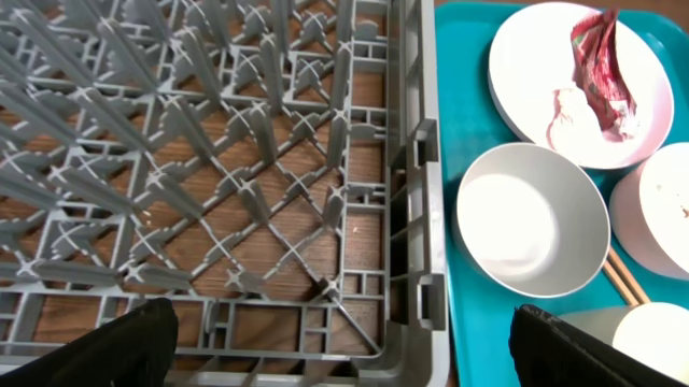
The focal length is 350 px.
> Determine if the teal tray at <463, 108> is positioned left of the end effector.
No
